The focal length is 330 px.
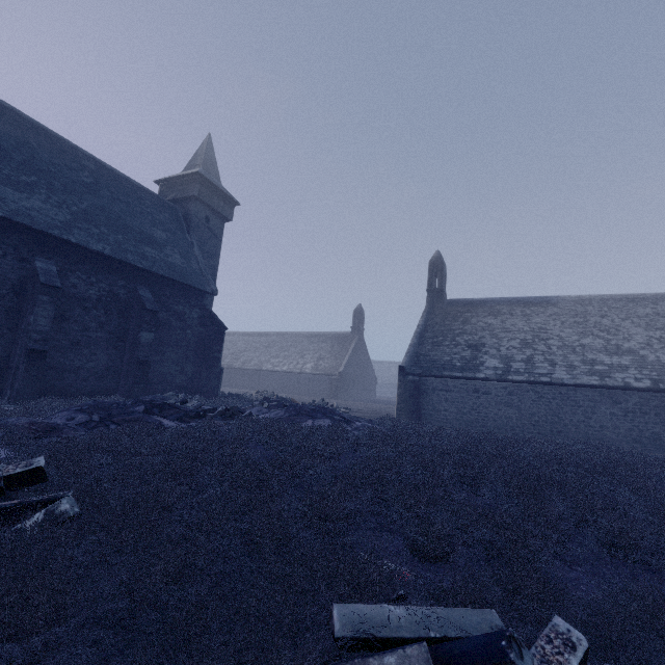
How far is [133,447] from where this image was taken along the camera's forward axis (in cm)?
626

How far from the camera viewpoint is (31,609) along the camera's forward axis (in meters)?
2.02

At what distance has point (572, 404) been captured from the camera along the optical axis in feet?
53.9

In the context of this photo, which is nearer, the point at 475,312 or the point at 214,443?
the point at 214,443

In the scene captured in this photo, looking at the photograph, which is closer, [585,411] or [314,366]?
[585,411]

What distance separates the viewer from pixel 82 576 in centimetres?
241

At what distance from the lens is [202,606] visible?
2.28 metres

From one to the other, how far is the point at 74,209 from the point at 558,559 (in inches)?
808

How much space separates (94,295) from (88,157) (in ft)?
28.8

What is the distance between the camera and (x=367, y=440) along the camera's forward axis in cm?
944

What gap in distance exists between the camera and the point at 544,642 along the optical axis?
6.43ft

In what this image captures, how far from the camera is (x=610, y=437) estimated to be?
1561cm

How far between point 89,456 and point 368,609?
17.9ft

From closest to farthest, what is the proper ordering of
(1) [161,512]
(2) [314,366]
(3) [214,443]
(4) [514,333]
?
1. (1) [161,512]
2. (3) [214,443]
3. (4) [514,333]
4. (2) [314,366]

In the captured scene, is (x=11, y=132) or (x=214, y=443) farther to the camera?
(x=11, y=132)

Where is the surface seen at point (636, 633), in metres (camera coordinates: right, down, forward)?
(2.12, 2.09, 2.31)

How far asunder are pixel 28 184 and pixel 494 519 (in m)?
19.9

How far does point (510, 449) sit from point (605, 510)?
444 cm

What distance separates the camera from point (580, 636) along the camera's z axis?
199 centimetres

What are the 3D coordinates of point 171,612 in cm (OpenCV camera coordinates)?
(-119, 208, 247)

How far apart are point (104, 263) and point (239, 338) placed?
128 ft

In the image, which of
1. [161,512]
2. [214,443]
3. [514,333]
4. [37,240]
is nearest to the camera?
[161,512]

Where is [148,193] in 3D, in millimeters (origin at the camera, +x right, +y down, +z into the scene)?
(-11822, -8891, 21312)
